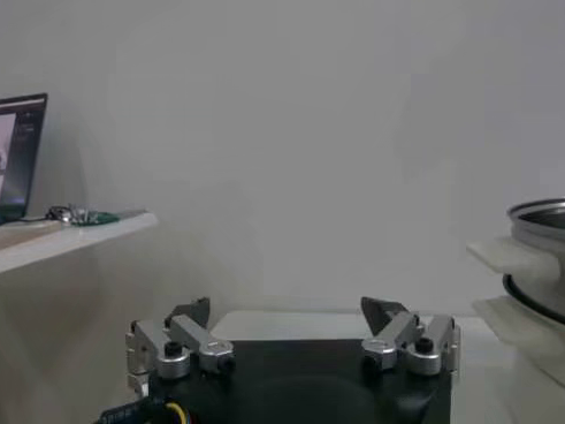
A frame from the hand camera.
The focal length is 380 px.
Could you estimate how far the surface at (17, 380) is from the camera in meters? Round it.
0.97 m.
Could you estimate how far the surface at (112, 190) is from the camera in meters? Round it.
0.81 m.
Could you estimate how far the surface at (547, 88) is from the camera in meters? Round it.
0.60 m.
